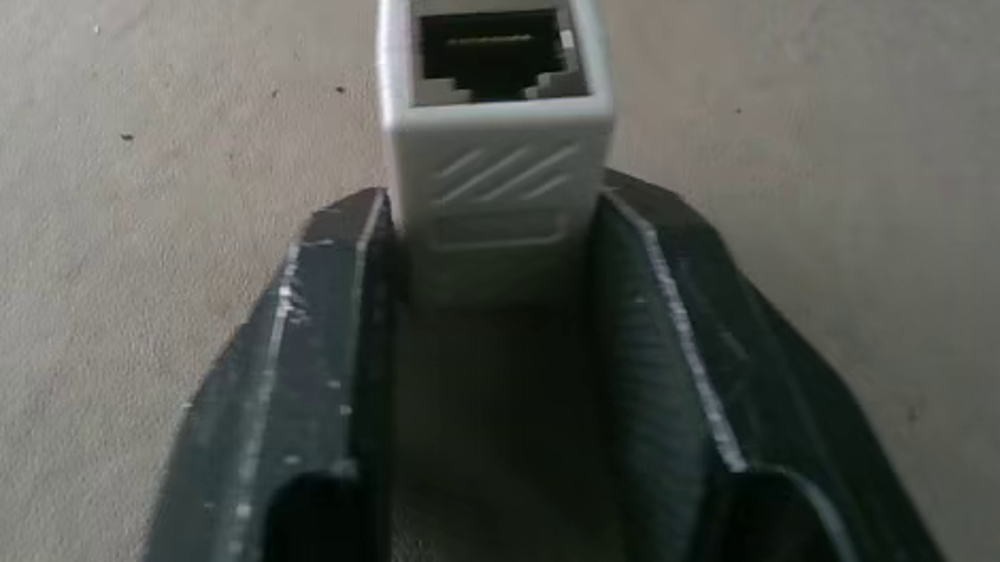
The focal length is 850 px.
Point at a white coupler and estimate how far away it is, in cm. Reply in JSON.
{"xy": [490, 128], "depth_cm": 7.9}
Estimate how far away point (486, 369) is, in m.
0.087
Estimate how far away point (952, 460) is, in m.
0.084
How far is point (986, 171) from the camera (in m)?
0.104
